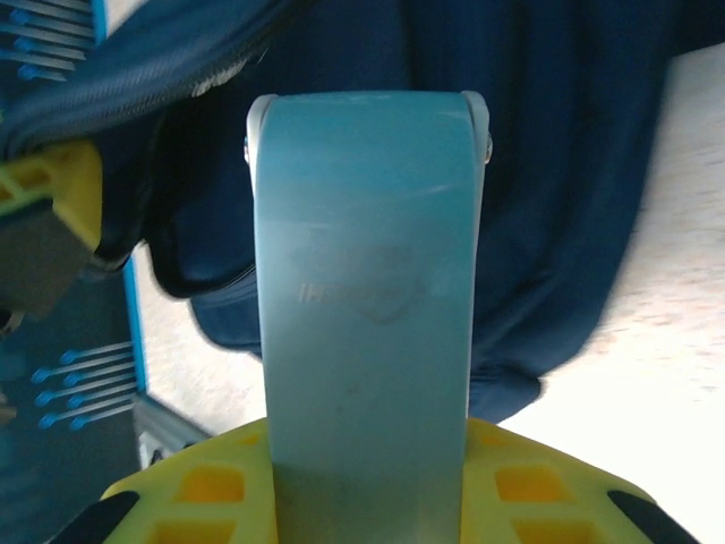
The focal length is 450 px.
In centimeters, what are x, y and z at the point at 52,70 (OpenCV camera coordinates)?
(-46.9, -31.0, 66.1)

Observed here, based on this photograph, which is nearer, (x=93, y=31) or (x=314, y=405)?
(x=314, y=405)

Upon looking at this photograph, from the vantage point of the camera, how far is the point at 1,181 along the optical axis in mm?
142

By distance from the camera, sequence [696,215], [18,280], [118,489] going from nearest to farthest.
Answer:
1. [118,489]
2. [18,280]
3. [696,215]

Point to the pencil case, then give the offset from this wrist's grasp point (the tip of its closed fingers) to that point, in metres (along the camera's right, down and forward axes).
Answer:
(368, 283), offset (-0.001, -0.034, -0.028)

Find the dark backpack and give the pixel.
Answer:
[568, 170]

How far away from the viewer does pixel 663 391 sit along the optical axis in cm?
20.7

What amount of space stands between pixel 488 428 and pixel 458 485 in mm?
19

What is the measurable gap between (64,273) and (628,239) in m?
0.239

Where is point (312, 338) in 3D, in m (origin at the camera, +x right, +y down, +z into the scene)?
(-0.008, 0.009, 0.067)

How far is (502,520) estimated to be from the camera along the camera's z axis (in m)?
0.057

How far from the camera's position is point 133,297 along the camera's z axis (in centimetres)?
73.7

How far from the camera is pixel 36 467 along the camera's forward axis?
676mm

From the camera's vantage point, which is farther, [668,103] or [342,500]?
[668,103]

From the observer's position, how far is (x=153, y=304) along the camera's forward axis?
0.651 m

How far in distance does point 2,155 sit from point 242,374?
1.191 feet

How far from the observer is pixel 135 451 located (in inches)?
30.70

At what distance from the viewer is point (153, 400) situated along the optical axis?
2.338 ft

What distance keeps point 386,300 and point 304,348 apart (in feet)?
0.048
